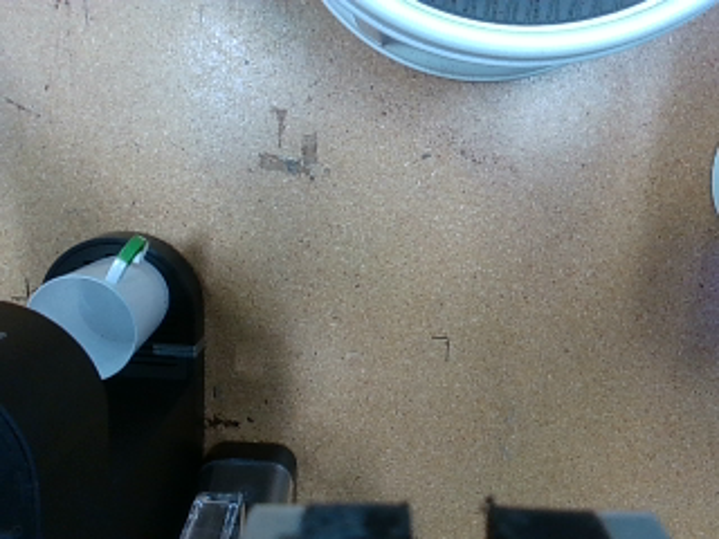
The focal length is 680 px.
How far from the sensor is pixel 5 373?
296 mm

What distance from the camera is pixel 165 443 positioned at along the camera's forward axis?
0.47 meters

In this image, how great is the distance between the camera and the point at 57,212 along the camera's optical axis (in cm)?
54.1

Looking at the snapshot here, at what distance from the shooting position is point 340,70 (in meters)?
0.51

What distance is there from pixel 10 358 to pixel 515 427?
0.40 metres

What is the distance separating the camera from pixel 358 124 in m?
0.52

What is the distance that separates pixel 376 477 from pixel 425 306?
156 mm

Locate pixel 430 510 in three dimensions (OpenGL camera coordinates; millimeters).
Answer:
(51, -208, -592)

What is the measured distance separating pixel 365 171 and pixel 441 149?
0.199ft

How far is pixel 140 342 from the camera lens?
1.570ft

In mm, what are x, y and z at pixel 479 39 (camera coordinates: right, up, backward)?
(52, 109, -328)

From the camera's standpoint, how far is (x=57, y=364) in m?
0.33

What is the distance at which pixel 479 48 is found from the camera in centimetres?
33.1

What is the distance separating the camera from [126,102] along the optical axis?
521 millimetres

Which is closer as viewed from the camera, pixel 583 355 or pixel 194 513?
pixel 194 513

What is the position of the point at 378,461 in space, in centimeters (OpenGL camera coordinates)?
(0.6, -16.4, -58.3)

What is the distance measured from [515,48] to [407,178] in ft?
0.68

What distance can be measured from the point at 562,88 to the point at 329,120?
0.18 meters

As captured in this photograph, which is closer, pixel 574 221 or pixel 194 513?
pixel 194 513

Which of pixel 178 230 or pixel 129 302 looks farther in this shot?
pixel 178 230

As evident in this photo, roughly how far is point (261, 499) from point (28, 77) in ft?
1.20
